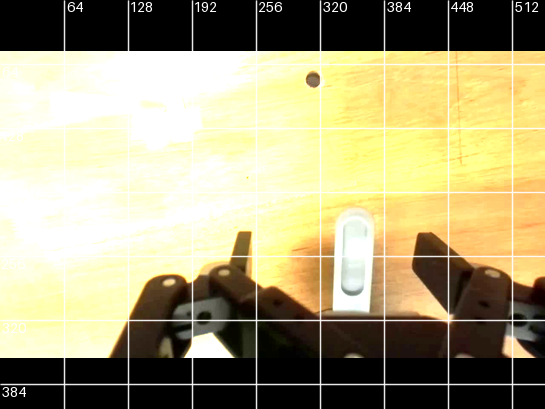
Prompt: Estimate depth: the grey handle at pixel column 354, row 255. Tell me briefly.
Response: I'd estimate 16 cm.

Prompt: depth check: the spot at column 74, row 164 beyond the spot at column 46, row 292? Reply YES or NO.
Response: NO

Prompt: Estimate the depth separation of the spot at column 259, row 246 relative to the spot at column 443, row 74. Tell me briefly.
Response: Estimated 5 cm.

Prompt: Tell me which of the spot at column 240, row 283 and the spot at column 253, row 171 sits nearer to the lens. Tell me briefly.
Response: The spot at column 240, row 283, it seems.

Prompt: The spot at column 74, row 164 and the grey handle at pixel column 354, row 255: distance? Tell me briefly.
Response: Approximately 20 cm.

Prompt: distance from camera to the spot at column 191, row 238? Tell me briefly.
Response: Estimated at 23 cm.

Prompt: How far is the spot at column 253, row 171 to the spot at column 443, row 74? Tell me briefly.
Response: They're about 13 cm apart.

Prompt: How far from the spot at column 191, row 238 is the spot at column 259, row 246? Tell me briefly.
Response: Just about 5 cm.

